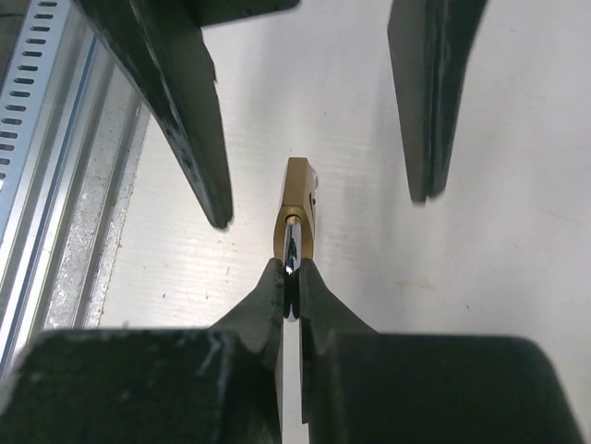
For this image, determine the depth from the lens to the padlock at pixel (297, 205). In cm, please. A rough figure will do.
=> 14 centimeters
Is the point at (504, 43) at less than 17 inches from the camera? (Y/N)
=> Y
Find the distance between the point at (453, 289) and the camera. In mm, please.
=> 215 millimeters
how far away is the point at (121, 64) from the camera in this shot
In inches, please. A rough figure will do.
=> 4 inches
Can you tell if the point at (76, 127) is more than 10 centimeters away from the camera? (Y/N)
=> Y
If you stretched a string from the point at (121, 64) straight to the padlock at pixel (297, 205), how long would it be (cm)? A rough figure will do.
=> 8 centimeters
